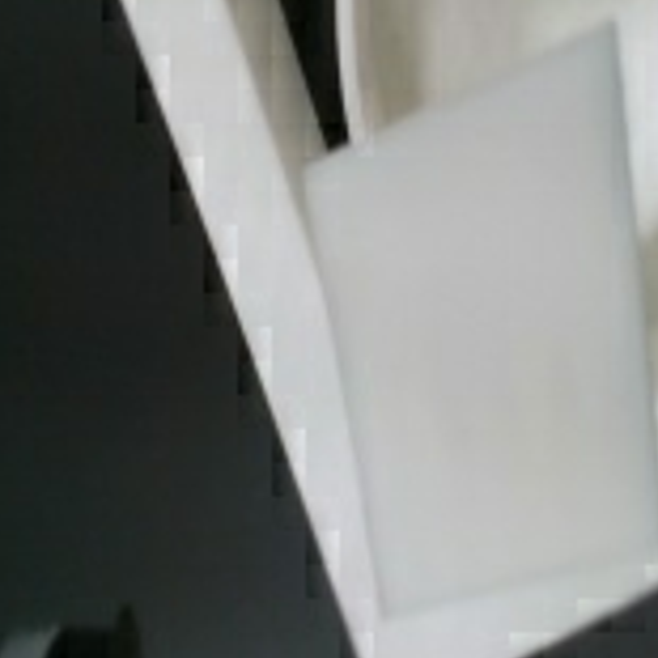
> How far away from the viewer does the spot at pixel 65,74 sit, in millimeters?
183 millimeters
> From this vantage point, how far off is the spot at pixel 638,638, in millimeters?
185 millimeters
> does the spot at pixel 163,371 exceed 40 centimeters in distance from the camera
no
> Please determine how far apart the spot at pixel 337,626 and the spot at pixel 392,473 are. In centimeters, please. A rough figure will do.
13 centimeters
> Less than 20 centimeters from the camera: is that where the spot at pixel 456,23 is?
yes
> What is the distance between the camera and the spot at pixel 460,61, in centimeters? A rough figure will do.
15 centimeters
